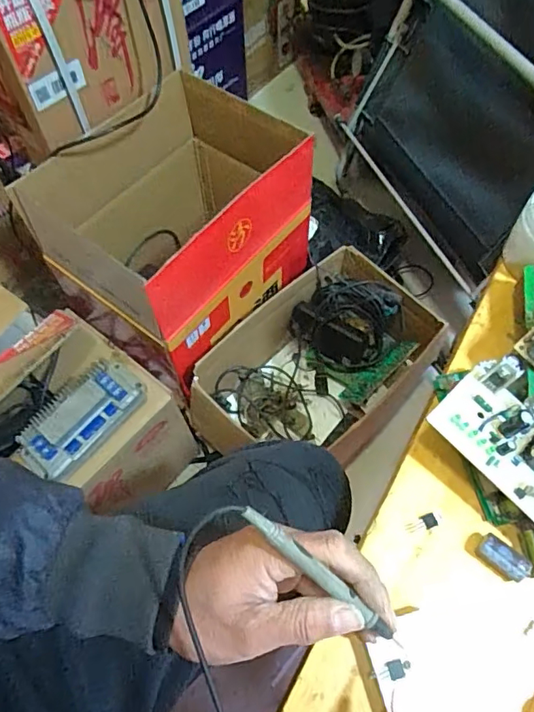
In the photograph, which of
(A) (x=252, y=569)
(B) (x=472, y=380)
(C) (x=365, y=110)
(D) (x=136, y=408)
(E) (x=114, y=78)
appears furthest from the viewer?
(C) (x=365, y=110)

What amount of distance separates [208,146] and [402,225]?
427 mm

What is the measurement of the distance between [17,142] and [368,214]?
2.313ft

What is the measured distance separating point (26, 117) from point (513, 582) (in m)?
0.852

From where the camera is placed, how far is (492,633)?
343 millimetres

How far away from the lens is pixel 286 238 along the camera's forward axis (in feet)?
3.006

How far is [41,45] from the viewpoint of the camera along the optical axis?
0.673m

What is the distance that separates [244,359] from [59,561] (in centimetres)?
63.6

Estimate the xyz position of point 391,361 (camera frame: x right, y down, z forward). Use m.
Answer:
(0.230, 0.010, 0.924)

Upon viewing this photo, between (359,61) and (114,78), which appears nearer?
(114,78)

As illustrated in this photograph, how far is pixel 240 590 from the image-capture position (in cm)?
29.3

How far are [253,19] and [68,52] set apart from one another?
29.15 inches

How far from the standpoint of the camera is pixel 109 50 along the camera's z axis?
752 millimetres

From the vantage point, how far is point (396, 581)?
0.360 meters

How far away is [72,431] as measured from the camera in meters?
0.653

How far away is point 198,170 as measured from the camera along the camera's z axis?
99.8 centimetres

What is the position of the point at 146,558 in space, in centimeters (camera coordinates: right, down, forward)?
(-7.6, 12.9, 32.4)

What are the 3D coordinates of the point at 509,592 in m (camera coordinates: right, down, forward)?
(0.170, 0.165, 0.352)

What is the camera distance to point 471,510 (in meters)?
0.381

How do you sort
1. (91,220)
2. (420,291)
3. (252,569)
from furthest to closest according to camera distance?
(420,291) → (91,220) → (252,569)

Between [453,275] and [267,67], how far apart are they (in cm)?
89.3

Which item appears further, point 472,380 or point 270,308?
point 270,308
